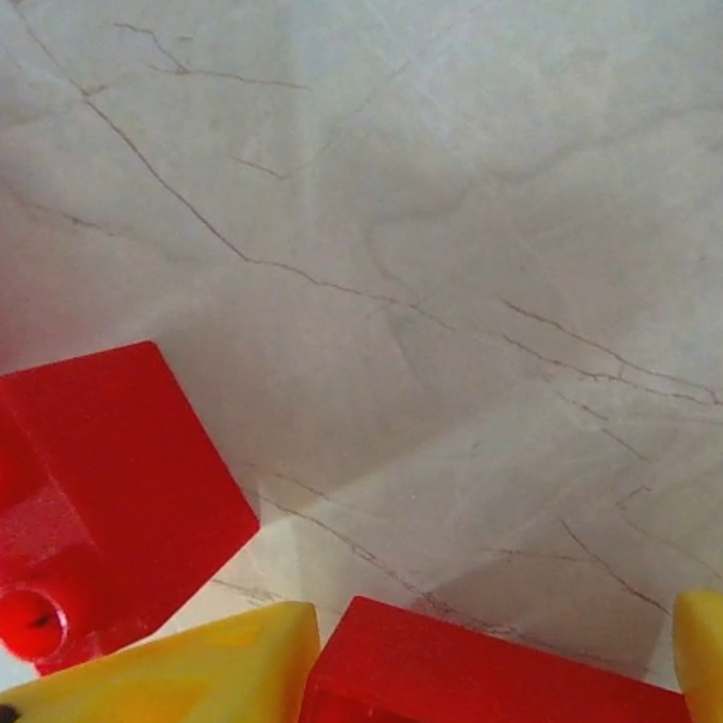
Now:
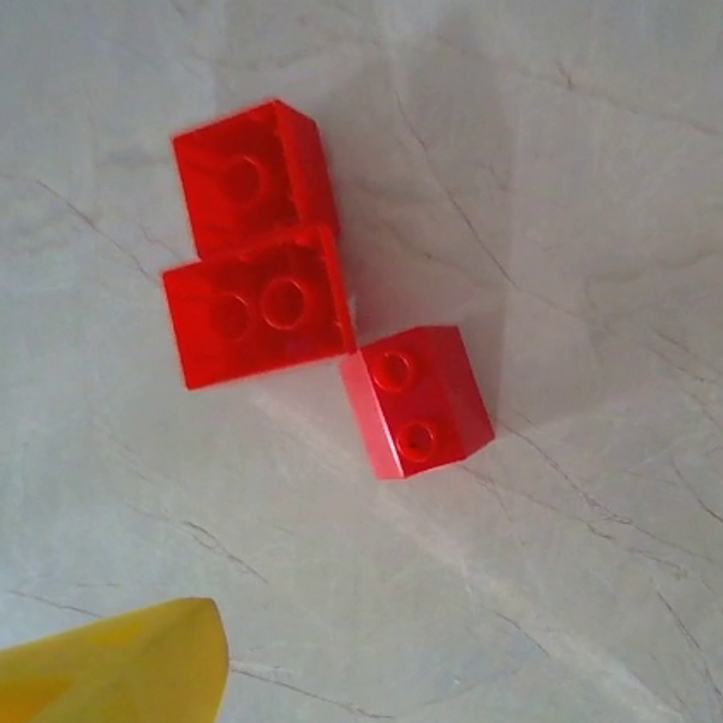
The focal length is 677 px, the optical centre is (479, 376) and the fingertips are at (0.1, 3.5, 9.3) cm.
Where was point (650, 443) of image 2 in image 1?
[523, 498]
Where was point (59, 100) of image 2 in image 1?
out of view
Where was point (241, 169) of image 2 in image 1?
out of view
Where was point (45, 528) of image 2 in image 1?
out of view
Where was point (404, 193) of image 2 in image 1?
[0, 104]
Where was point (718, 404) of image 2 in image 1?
[629, 415]
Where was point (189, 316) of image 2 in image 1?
out of view
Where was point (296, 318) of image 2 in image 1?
out of view
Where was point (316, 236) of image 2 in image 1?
out of view
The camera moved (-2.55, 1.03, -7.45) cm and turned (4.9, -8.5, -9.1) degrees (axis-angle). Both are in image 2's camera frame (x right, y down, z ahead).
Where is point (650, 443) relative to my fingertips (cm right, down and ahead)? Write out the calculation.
Same point in image 1: (523, 498)
Lens distortion: small
With the camera's turn undone = (523, 498) rotated by (-4.9, 8.5, 9.1) degrees = (602, 576)
Parallax in y = 576 - 443 = 133 px
Pixels from centre = 576 - 376 = 200 px
Depth = (focal length * move down - pixels from centre * move ahead) / parallax = (677 * 1.03 - 200 * (-7.45)) / 133 = (697.31 - (-1490)) / 133 = 2187.31 / 133 = 16.4 cm
Right of the camera = (x - centre x) * depth / focal length = (650 - 479) * 16.4 / 677 = 4.1 cm
Down from the camera = (y - centre y) * depth / focal length = (443 - 376) * 16.4 / 677 = 1.6 cm
Offset = (right, down, depth) - fingertips = (4.1, 1.6, 16.4) - (0.1, 3.5, 9.3) = (4.0, -1.9, 7.1) cm
Is that point where the fingertips would close? no
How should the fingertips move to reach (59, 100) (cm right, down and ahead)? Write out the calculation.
Same point in image 1: out of view, so can't triangulate
Depth by eye: about 20.4 cm
Right of the camera: about -12.8 cm
Down from the camera: about -8.4 cm
Offset = (right, down, depth) - fingertips = (-12.8, -8.4, 20.4) - (0.1, 3.5, 9.3) = (-12.9, -11.9, 11.1) cm
Is that point where the fingertips would close? no
